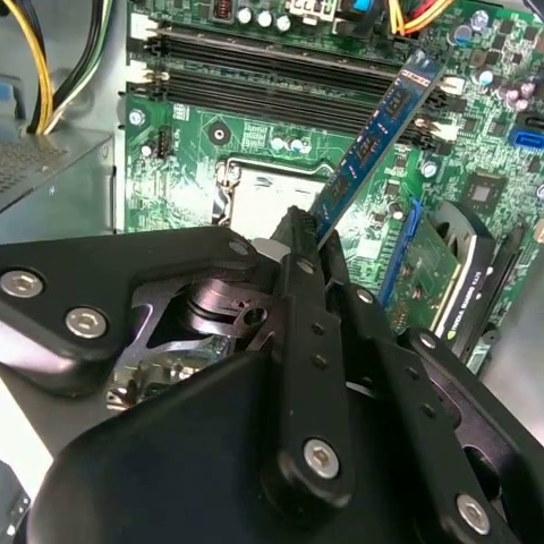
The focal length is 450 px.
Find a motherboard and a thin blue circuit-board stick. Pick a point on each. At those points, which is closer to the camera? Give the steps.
Motherboard: pixel (251, 93), depth ≈ 22.4 cm
Thin blue circuit-board stick: pixel (419, 74), depth ≈ 13.5 cm
Depths: 13.5 < 22.4
Closer: thin blue circuit-board stick
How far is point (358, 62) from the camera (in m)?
0.211
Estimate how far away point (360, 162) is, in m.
0.150
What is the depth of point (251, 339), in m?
0.117
